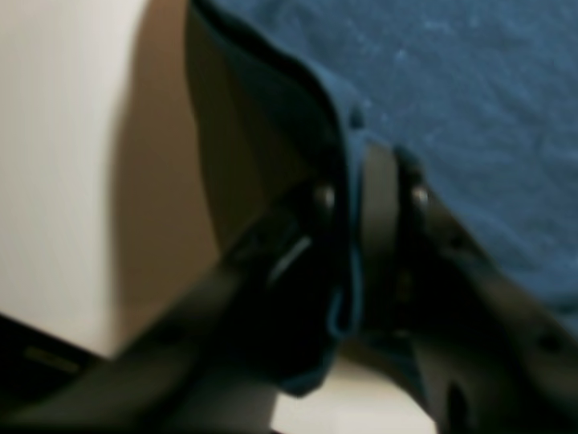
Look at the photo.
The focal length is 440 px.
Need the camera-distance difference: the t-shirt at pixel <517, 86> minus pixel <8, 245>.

3.1 cm.

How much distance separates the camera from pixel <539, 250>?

20.6 cm.

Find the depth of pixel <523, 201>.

20.6 cm.

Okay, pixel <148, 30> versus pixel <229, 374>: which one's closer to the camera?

Pixel <229, 374>.

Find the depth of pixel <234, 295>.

7.4 cm.

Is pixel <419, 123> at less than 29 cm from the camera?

Yes.

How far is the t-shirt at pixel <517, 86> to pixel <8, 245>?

23.4 cm.

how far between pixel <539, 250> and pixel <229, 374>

19.2 cm.

